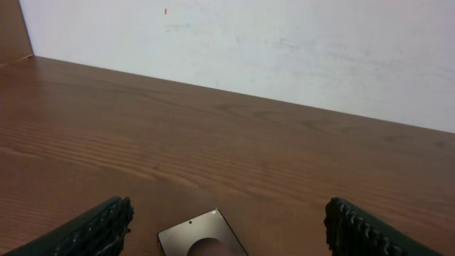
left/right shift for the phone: left: 28 mm
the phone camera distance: 246 mm
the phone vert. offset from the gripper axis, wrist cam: down: 141 mm
